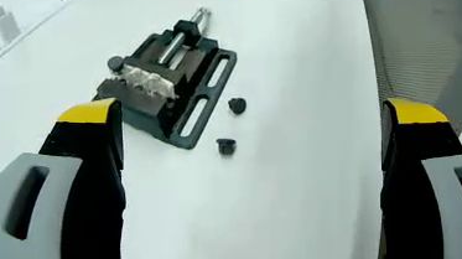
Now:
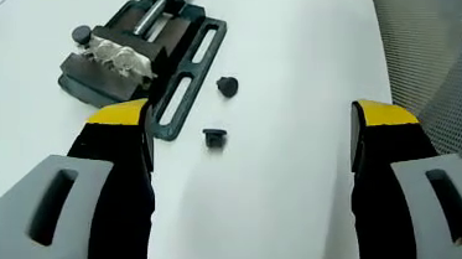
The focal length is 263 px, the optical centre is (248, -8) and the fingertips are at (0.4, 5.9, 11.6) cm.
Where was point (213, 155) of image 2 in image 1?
[225, 161]
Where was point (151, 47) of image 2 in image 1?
[174, 74]
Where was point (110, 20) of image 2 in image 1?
[136, 51]
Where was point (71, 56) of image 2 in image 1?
[105, 81]
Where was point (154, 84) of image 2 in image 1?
[176, 104]
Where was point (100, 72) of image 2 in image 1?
[131, 94]
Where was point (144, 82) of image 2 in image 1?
[168, 102]
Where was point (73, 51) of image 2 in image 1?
[108, 77]
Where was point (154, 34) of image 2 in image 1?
[175, 63]
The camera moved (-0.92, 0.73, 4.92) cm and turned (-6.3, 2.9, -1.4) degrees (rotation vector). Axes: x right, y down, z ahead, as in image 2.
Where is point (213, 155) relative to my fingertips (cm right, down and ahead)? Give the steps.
Match in image 1: (225, 161)
Lens distortion: too large to triangulate
Depth ~ 17.2 cm
Right of the camera ~ -2.7 cm
Down from the camera ~ 12.5 cm
From the fingertips = (right, down, depth) - fingertips = (-2.7, 12.5, 17.2) - (0.4, 5.9, 11.6) = (-3.1, 6.6, 5.6) cm
Between the fingers? no
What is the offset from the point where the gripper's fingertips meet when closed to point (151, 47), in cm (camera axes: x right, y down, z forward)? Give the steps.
Match in image 1: (174, 74)
Lens distortion: small
Corrected for the turn = (174, 74) rotated by (6.3, -2.9, 1.4) degrees = (160, 42)
Disparity in x = 160 - 151 = 9 px, too small to triangulate
Depth ~ 20.6 cm
Right of the camera ~ -8.1 cm
Down from the camera ~ 4.6 cm
From the fingertips = (right, down, depth) - fingertips = (-8.1, 4.6, 20.6) - (0.4, 5.9, 11.6) = (-8.5, -1.3, 9.0) cm
Between the fingers? no
